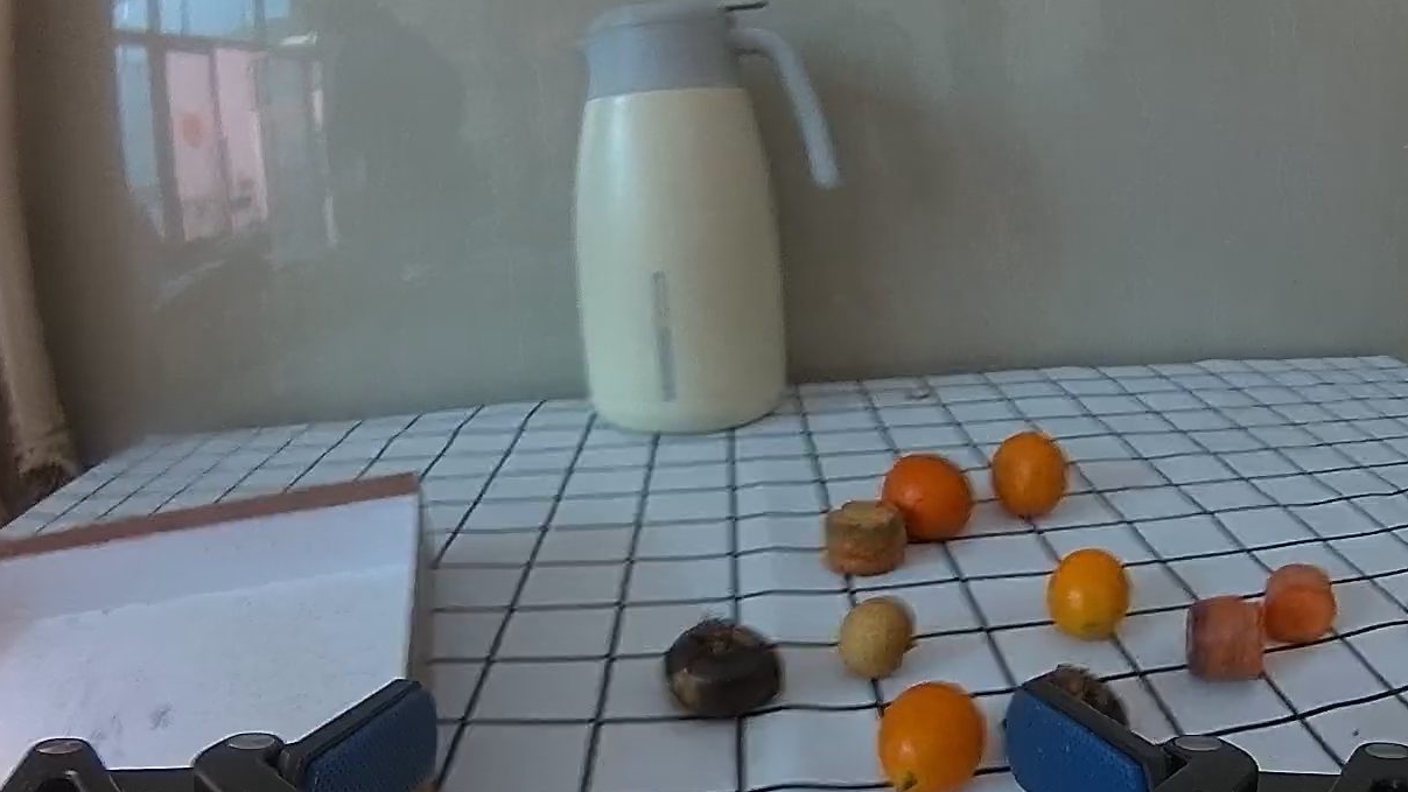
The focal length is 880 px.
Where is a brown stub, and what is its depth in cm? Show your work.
Pixel: (862, 538)
Endpoints: (824, 539), (906, 539)
Apparent span = 906 - 824 = 82 px
Physical span ~ 3.6 cm
Depth = focal length * physical span / apparent span = 880 * 3.6 / 82 = 38.6 cm
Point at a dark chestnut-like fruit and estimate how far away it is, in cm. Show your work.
Pixel: (722, 666)
Endpoints: (663, 668), (782, 668)
Apparent span = 782 - 663 = 119 px
Physical span ~ 3.9 cm
Depth = focal length * physical span / apparent span = 880 * 3.9 / 119 = 28.8 cm
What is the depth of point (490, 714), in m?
0.290
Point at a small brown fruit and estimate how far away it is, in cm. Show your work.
Pixel: (873, 635)
Endpoints: (876, 596), (876, 680)
Apparent span = 680 - 596 = 84 px
Physical span ~ 2.9 cm
Depth = focal length * physical span / apparent span = 880 * 2.9 / 84 = 30.4 cm
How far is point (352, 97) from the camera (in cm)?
59.0
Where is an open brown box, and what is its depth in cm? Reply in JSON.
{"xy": [105, 608], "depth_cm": 35.2}
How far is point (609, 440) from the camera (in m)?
0.557
